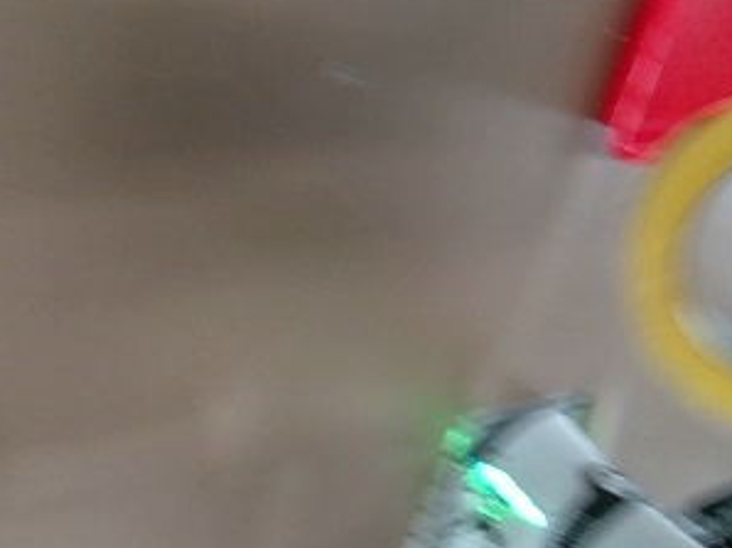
Calculate the distance from the spot at pixel (357, 129) to the spot at pixel (389, 490). [cm]
Answer:
43.9cm.
How far is the spot at pixel (408, 448) from the spot at pixel (202, 219)? [cm]
Answer:
41.2cm.
In this image, which is closer: the spot at pixel (20, 138) or the spot at pixel (202, 342)?
Answer:
The spot at pixel (20, 138).
What is the distance between the camera and the spot at pixel (202, 219)? [cm]
Answer:
67.9cm.
Checking: how far is the spot at pixel (202, 342) from the spot at pixel (20, 138)? [cm]
Answer:
23.8cm.
